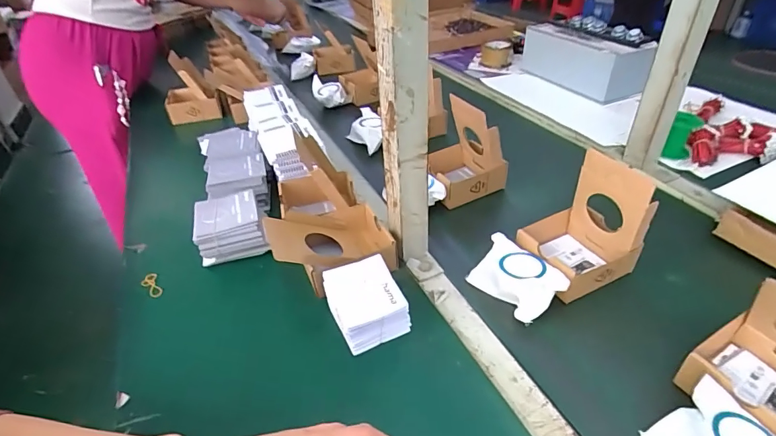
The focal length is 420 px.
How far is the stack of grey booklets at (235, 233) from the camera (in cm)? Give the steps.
Opposite edges: (192, 238), (261, 222)
Real size ≈ 10.1 cm
Size in pixels = √((261 - 192)² + (238 - 222)²) = 71 px
Depth = focal length × real size / size in pixels = 420 × 10.1 / 71 = 59.7 cm
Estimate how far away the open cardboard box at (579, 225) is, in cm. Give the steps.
Opposite edges: (654, 182), (557, 295)
Real size ≈ 18.3 cm
Size in pixels = √((654 - 557)² + (295 - 182)²) = 149 px
Depth = focal length × real size / size in pixels = 420 × 18.3 / 149 = 51.6 cm
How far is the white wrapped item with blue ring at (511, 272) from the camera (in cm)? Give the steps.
Opposite edges: (490, 236), (569, 287)
Real size ≈ 11.4 cm
Size in pixels = √((569 - 490)² + (287 - 236)²) = 94 px
Depth = focal length × real size / size in pixels = 420 × 11.4 / 94 = 50.9 cm
